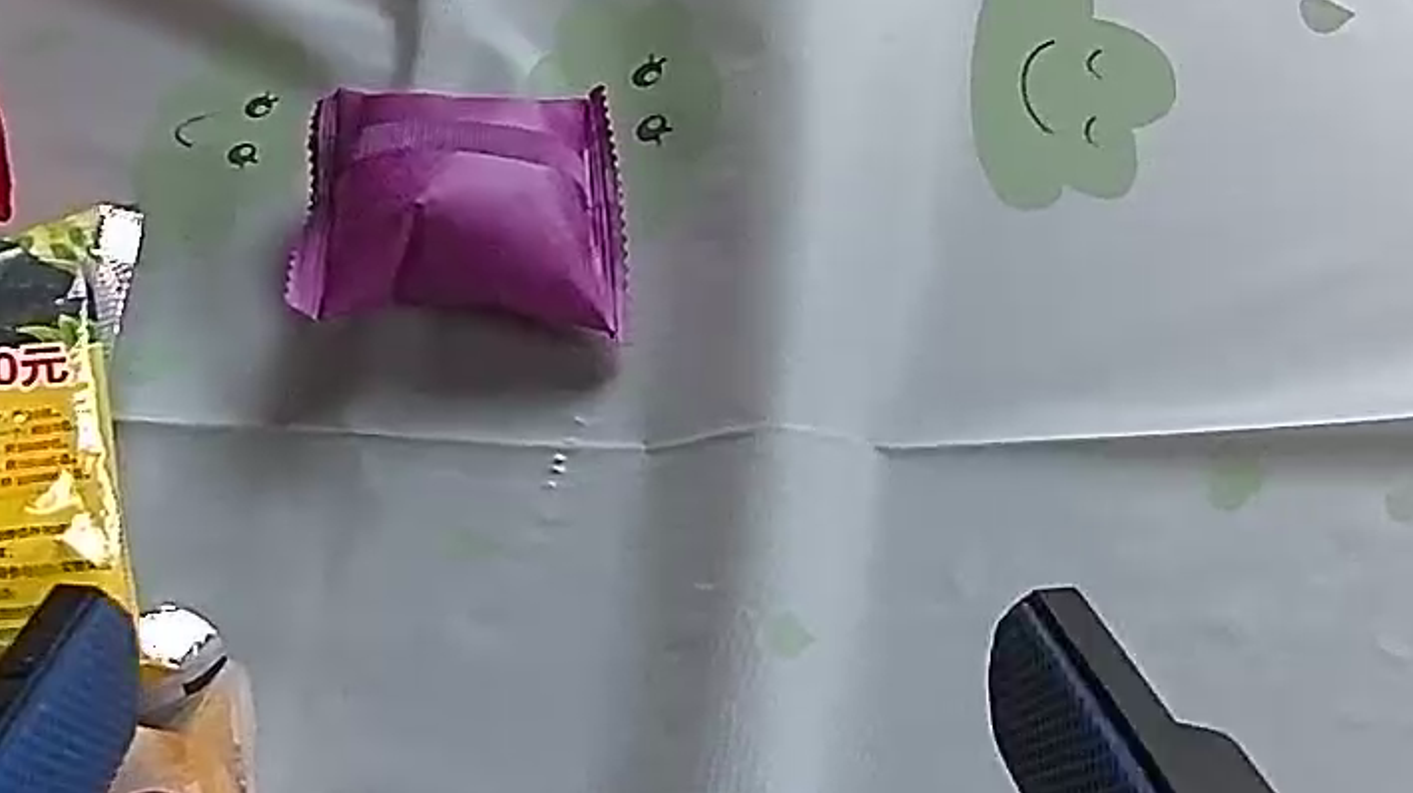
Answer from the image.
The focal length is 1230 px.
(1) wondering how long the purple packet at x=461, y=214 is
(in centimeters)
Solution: 6.1 cm.
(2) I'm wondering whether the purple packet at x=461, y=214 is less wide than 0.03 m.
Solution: Nope.
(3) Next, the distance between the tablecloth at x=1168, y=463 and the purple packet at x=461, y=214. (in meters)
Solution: 0.135 m.
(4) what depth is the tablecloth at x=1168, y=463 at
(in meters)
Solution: 0.194 m.
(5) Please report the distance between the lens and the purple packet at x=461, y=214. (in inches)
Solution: 8.7 in.
